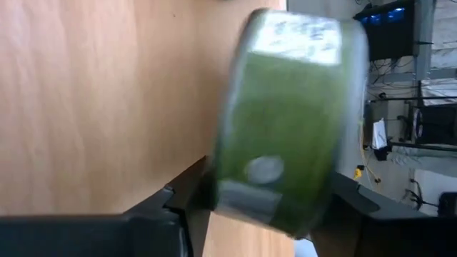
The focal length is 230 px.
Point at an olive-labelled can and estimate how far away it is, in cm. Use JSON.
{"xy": [300, 61], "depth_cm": 7.0}
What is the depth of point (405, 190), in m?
3.781
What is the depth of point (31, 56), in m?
0.079
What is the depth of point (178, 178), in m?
0.081
